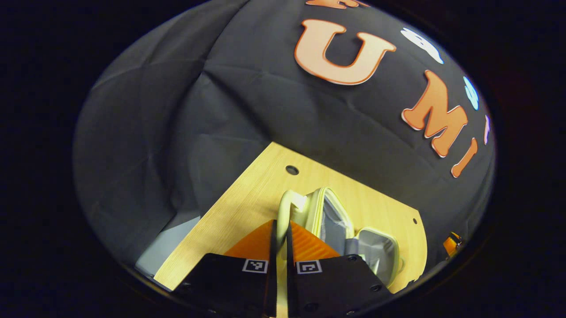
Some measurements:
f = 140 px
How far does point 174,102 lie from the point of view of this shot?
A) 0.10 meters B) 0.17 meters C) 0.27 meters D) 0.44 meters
D) 0.44 meters
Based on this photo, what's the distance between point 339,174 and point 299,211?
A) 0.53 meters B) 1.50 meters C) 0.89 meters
A) 0.53 meters
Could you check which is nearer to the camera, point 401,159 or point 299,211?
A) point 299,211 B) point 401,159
A) point 299,211
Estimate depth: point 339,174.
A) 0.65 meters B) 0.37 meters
A) 0.65 meters
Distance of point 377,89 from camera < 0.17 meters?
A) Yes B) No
B) No
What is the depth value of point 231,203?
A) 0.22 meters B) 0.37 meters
B) 0.37 meters
